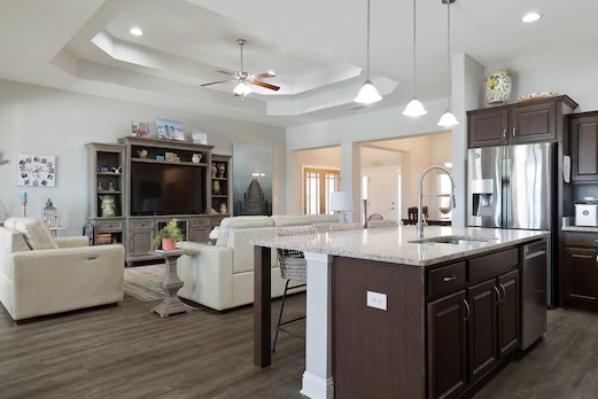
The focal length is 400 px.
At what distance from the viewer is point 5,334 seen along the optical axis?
11.5 feet

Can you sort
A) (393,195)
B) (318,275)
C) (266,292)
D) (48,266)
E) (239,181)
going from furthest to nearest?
1. (393,195)
2. (239,181)
3. (48,266)
4. (266,292)
5. (318,275)

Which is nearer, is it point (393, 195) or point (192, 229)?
point (192, 229)

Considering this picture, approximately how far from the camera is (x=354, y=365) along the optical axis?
220 centimetres

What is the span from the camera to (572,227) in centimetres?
406

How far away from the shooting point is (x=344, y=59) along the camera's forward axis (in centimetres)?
506

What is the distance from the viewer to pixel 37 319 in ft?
12.8

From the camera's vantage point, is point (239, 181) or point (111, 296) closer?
point (111, 296)

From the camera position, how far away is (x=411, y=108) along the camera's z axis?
324cm

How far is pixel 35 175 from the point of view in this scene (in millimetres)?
6324

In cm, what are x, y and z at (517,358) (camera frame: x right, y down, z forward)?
(160, 116, 285)

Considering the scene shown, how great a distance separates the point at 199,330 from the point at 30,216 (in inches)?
170

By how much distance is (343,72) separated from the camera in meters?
6.77

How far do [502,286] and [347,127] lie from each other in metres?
6.25

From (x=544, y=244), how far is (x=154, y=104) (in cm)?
663

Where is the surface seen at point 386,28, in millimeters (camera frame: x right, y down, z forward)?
(905, -1774, 4079)

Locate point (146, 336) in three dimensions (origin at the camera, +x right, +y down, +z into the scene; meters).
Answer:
(-1.28, 1.16, 3.42)

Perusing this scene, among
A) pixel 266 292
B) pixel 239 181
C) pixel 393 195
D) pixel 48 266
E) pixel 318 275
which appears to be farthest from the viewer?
pixel 393 195

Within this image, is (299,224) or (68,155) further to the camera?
(68,155)

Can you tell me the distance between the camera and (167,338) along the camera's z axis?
3360 millimetres

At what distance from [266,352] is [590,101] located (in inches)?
172

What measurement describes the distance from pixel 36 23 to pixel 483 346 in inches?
195

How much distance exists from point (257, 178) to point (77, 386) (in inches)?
261
